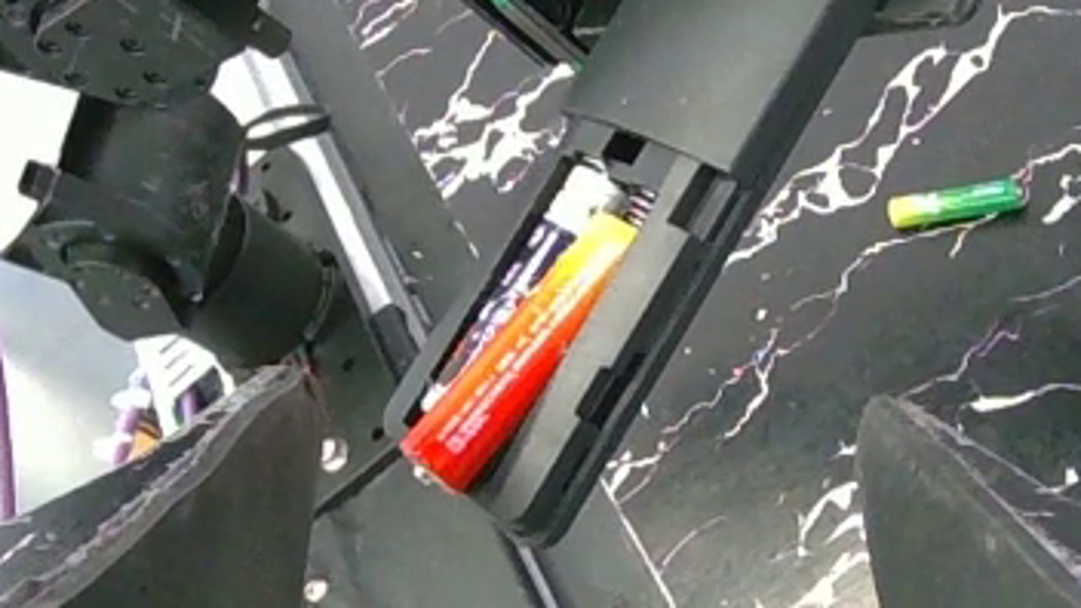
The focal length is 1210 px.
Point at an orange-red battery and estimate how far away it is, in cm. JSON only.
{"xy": [495, 391], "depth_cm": 15.9}
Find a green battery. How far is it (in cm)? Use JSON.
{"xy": [938, 207], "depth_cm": 40.8}
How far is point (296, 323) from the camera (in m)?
0.511
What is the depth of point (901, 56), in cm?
45.4
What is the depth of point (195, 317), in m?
0.477
